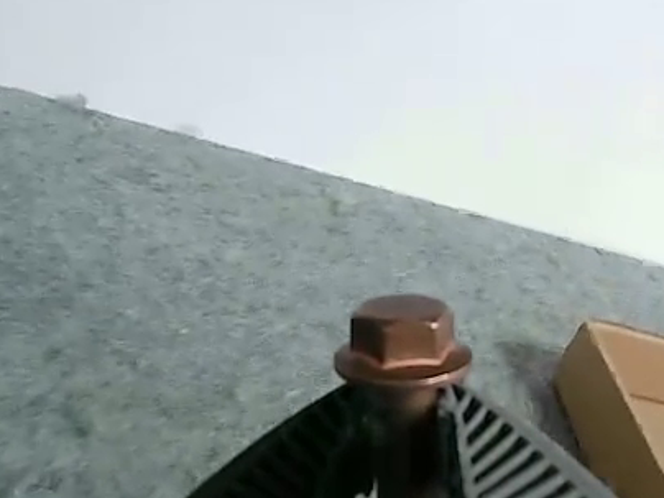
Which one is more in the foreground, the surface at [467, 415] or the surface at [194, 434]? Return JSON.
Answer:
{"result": "surface at [467, 415]"}
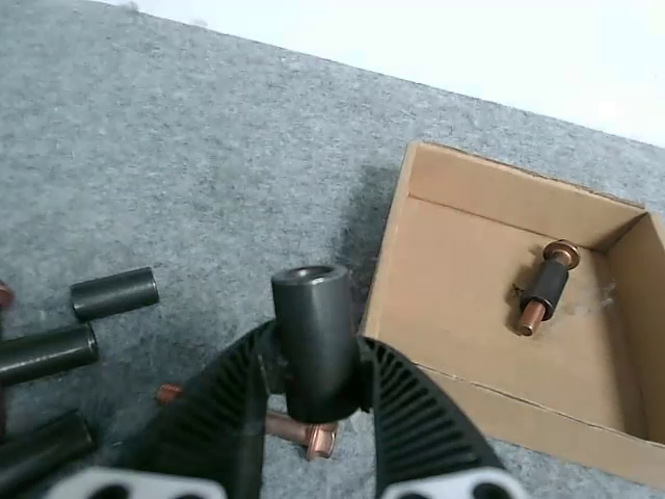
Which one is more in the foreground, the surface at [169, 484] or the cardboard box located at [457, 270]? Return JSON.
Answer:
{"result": "surface at [169, 484]"}
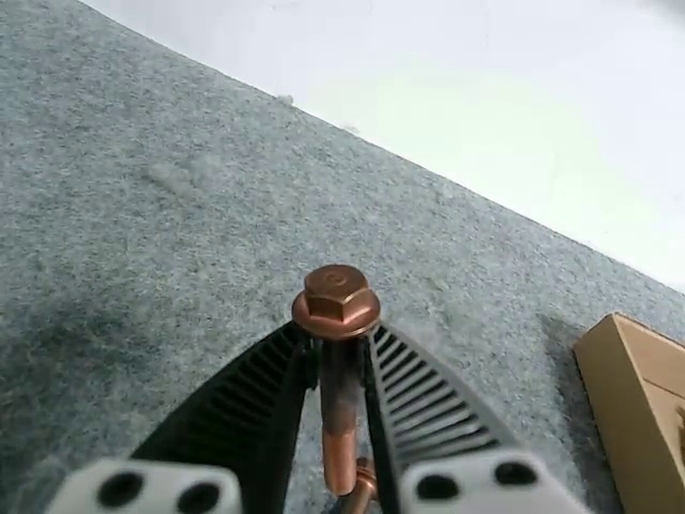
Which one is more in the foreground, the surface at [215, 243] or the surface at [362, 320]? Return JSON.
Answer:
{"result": "surface at [362, 320]"}
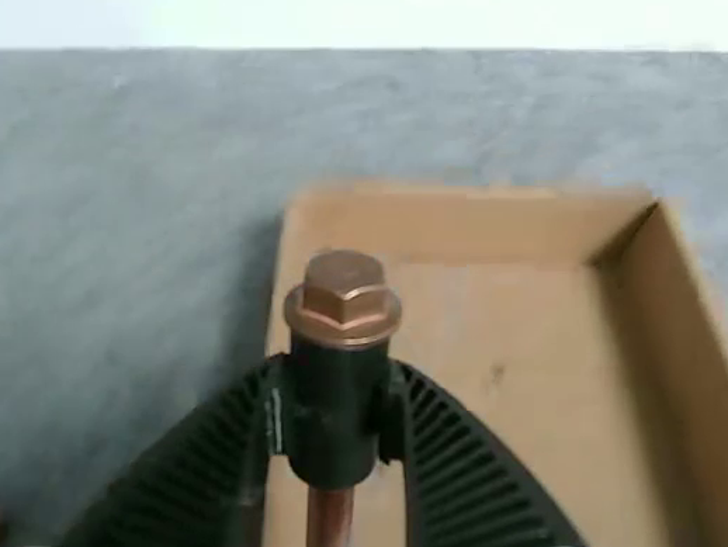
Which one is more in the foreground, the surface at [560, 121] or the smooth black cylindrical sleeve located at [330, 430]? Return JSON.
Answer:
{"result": "smooth black cylindrical sleeve located at [330, 430]"}
